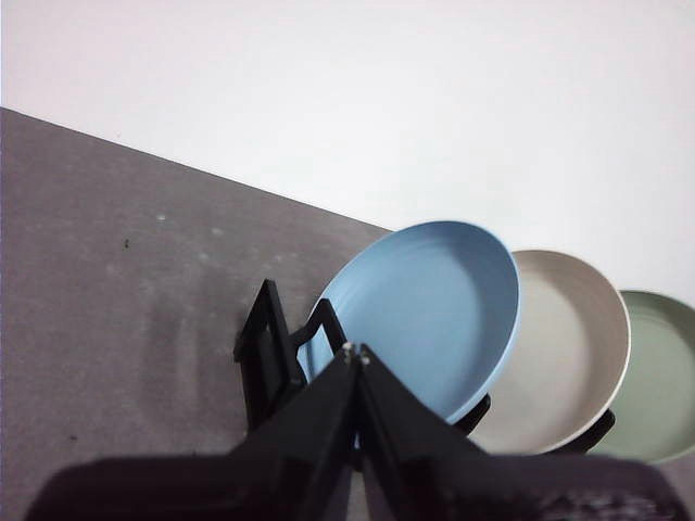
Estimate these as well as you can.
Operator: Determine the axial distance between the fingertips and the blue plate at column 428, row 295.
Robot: ~27.0cm
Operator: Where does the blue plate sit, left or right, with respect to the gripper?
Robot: Right
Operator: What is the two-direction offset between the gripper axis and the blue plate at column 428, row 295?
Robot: 6.2cm to the right, 10.4cm down
